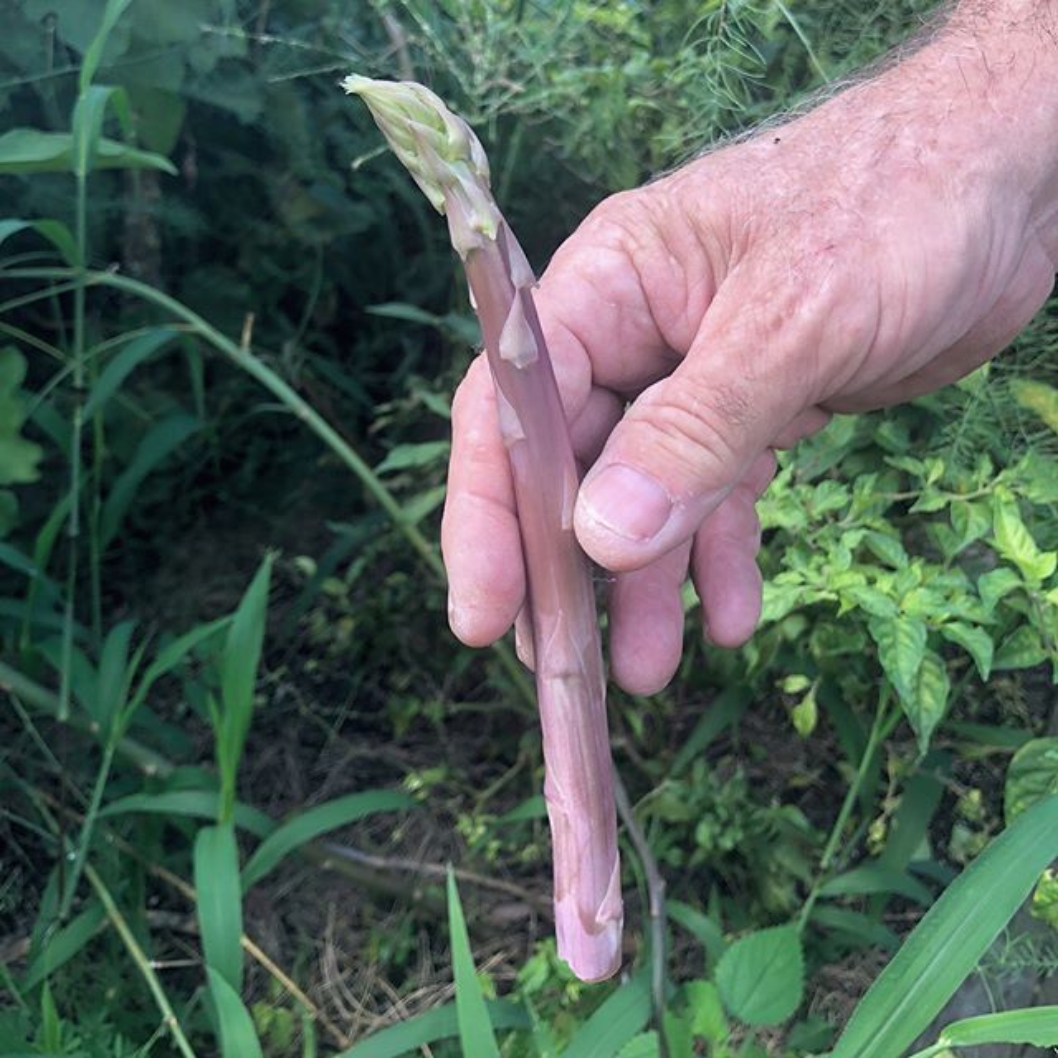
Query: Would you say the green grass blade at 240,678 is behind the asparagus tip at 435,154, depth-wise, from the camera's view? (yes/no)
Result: Yes
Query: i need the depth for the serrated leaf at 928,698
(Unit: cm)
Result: 41.7 centimetres or so.
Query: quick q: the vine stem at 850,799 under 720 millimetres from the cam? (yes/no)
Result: Yes
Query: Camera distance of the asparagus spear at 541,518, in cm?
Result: About 37.8 centimetres.
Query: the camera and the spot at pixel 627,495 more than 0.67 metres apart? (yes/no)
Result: No
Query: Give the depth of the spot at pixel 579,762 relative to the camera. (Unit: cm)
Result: The spot at pixel 579,762 sits about 38.1 centimetres away.
